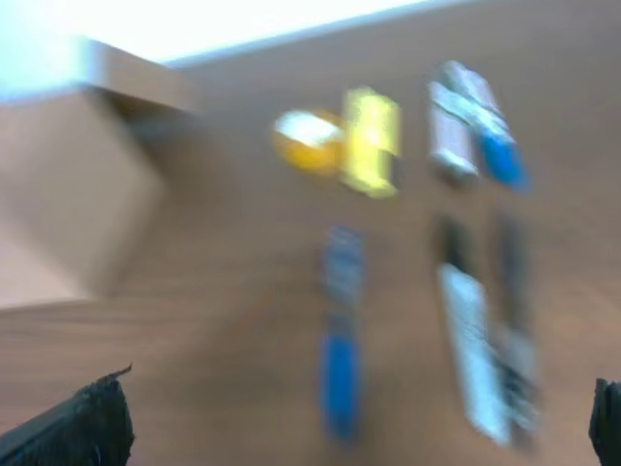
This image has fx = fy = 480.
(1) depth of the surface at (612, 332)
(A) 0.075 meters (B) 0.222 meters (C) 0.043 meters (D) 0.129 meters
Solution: B
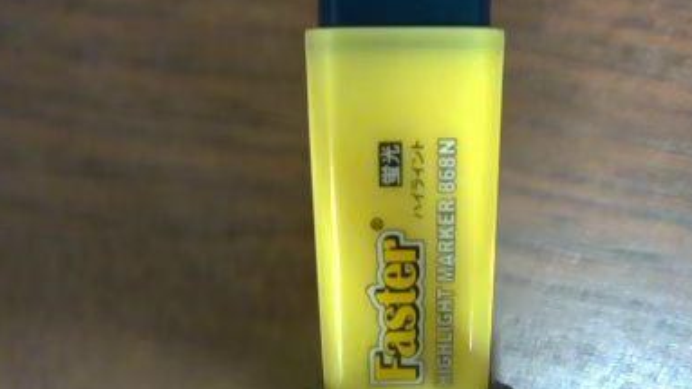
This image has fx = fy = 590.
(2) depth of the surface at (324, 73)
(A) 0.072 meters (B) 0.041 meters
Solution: A
